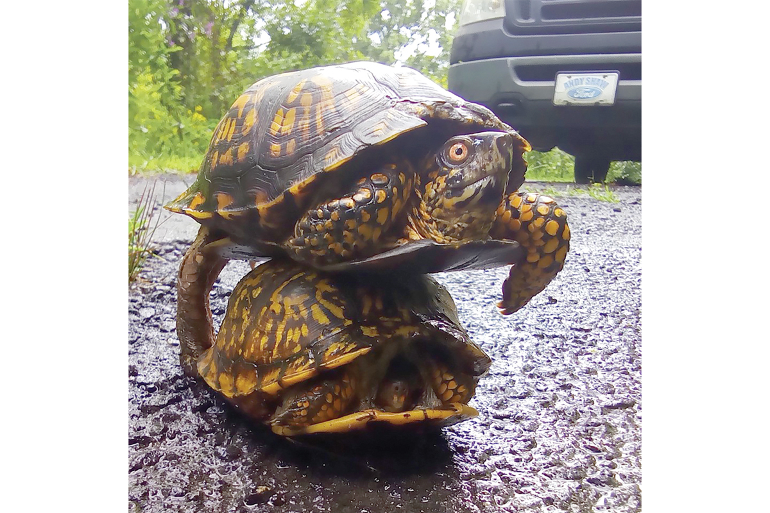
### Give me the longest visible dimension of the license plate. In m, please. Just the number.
0.30

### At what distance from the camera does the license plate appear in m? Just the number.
3.28

